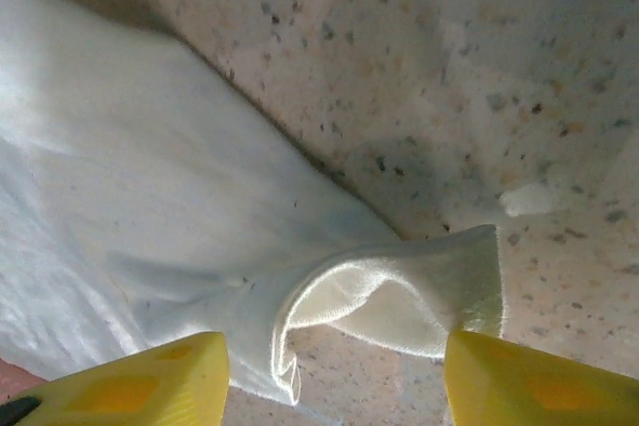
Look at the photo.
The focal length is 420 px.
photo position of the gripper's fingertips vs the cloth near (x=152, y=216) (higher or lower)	lower
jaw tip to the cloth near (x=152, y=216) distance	84 millimetres
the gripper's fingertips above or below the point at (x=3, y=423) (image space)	above
